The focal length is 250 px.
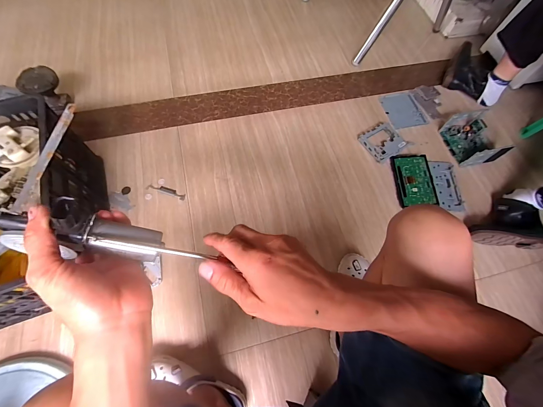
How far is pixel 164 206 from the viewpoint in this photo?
32.71 inches

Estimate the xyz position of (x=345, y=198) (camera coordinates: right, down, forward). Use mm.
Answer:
(262, -16, 890)

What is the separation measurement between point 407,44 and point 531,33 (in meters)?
0.571

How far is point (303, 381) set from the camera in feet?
2.164

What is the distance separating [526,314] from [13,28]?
7.532ft

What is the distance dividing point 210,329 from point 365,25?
149.3cm

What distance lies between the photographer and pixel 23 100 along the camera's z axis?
63.3 centimetres

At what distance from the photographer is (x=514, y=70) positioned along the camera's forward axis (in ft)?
2.887

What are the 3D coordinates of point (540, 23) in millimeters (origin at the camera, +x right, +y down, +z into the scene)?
(785, -526, 736)

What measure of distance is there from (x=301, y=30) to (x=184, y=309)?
4.289 feet

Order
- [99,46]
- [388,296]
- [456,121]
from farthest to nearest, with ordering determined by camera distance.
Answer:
[99,46] > [456,121] > [388,296]

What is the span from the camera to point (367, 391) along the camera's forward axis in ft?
1.329

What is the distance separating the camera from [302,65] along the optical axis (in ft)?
3.693

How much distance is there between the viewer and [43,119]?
61.4cm

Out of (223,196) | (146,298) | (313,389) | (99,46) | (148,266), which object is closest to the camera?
(146,298)

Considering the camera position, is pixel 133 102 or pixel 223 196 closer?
pixel 223 196

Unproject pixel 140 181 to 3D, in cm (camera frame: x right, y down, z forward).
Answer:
(-44.7, -7.4, 86.1)

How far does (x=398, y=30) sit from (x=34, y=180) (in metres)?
1.588

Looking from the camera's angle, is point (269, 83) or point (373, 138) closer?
point (373, 138)

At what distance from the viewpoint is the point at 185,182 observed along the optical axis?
0.872m

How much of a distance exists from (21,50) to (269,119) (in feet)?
3.730

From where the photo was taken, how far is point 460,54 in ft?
3.382

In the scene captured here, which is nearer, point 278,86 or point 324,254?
point 324,254
